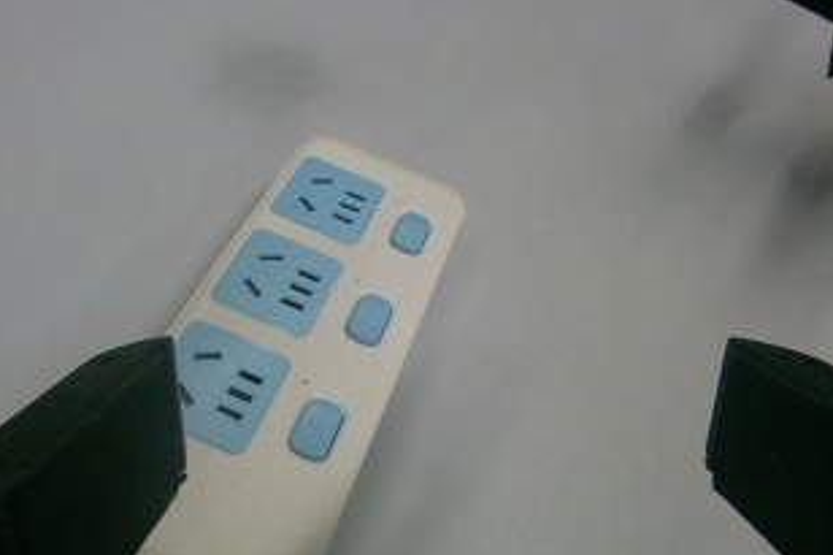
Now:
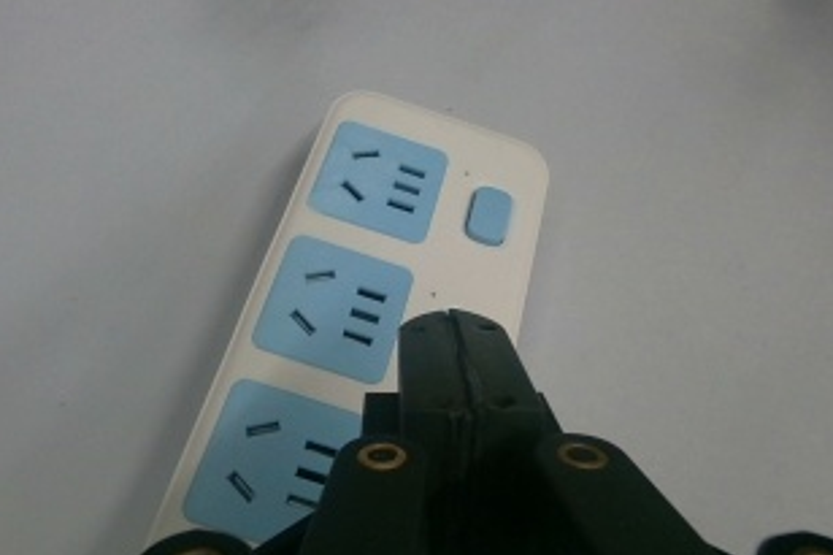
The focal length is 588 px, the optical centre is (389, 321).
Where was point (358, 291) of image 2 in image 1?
[298, 272]
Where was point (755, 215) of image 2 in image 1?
[644, 272]
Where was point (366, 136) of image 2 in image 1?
[324, 168]
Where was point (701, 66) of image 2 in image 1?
[613, 159]
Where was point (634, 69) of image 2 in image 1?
[556, 155]
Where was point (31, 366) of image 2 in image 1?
[34, 310]
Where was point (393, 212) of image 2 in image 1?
[335, 222]
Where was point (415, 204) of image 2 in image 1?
[354, 218]
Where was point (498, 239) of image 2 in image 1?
[416, 250]
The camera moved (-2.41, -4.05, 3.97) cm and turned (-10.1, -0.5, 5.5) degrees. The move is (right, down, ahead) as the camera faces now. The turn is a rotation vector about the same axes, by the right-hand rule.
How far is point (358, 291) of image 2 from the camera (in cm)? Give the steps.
Match in image 1: (298, 272)
Lens distortion: small
Corrected for the turn = (298, 272) rotated by (10.1, 0.5, -5.5) degrees = (291, 174)
Disparity in y = 174 - 291 = -117 px
Pixels from centre = 174 - 321 = -147 px
Depth = (focal length * move down - pixels from centre * move ahead) / disparity = (588 * (-4.05) - (-147) * 3.97) / (-117) = (-2381.4 - (-583.59)) / (-117) = -1797.81 / (-117) = 15.4 cm
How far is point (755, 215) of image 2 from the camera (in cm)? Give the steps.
Match in image 1: (644, 272)
Lens distortion: small
Corrected for the turn = (644, 272) rotated by (10.1, 0.5, -5.5) degrees = (648, 139)
Disparity in x = 648 - 755 = -107 px
Pixels from centre = 648 - 389 = 259 px
Depth = (focal length * move right - pixels from centre * move ahead) / disparity = (588 * (-2.41) - 259 * 3.97) / (-107) = (-1417.08 - 1028.23) / (-107) = -2445.31 / (-107) = 22.9 cm
